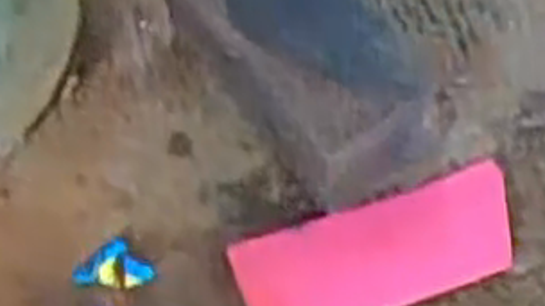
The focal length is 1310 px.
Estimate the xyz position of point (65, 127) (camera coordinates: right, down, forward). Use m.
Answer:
(-0.085, -0.010, 0.549)

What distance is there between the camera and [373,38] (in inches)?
19.55

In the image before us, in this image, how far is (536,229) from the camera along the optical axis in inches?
19.83

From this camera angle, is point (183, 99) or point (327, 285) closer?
point (327, 285)

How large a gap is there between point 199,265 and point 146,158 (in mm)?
55

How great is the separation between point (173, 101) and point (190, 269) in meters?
0.078

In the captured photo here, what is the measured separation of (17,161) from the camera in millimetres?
540

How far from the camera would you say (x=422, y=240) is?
503mm

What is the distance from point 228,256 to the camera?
49.9 centimetres

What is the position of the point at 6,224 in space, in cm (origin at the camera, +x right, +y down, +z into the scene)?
(-10.5, 2.9, 53.0)

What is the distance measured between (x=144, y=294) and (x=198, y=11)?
0.112 m

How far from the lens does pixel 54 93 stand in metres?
0.553

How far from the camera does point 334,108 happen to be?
48.1 centimetres

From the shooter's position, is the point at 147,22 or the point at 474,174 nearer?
the point at 474,174

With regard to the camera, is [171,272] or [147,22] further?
[147,22]

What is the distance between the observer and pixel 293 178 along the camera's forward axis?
1.720 feet

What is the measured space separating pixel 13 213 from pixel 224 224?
85 mm

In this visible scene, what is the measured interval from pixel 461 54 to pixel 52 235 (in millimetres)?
183

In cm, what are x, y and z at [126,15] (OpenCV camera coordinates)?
(-6.3, -5.9, 57.4)

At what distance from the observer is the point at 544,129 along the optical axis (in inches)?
20.65

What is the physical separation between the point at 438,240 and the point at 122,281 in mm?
122
